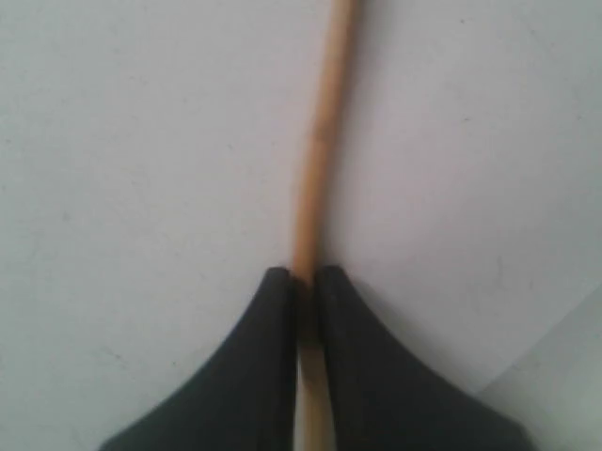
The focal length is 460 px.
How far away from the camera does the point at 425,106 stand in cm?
12.1

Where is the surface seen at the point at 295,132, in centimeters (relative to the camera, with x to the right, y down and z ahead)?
(-0.1, -1.9, 12.2)

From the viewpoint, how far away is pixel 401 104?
0.12 m

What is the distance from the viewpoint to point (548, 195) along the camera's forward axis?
125 millimetres

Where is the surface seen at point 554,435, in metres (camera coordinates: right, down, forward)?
(0.074, 0.067, 0.135)

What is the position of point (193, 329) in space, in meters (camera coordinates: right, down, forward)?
(-0.030, 0.034, 0.129)

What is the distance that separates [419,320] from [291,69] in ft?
0.25

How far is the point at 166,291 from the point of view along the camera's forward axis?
0.13 m

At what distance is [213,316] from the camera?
128 millimetres

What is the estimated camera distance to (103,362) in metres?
0.13

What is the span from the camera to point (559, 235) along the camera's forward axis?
126mm

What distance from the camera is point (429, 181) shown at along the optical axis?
0.12m

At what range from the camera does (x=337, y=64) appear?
11.9 cm

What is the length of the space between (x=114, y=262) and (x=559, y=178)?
0.399ft

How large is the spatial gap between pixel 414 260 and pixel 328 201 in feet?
0.09

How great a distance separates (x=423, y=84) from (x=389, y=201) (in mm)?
32

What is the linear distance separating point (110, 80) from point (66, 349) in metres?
0.07

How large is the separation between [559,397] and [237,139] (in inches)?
4.59
